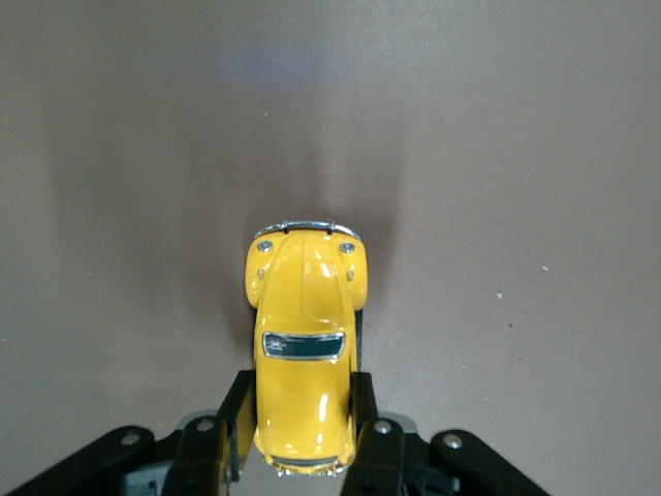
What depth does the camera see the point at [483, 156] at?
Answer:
Roughly 16.0 centimetres
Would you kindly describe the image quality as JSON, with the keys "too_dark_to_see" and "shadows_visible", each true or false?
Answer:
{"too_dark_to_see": false, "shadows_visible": true}
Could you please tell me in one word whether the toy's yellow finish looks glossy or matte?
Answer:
Glossy
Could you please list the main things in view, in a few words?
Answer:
Yellow toy car, black gripper fingers, grey surface
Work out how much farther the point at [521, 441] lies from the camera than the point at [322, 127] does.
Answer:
Roughly 3.4 centimetres
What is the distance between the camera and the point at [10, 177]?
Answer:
Roughly 15.2 centimetres
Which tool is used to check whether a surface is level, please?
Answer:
A spirit level
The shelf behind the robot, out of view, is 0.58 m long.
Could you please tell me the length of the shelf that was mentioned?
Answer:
0.58 m
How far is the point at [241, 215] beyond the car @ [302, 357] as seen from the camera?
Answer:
Roughly 2.4 centimetres
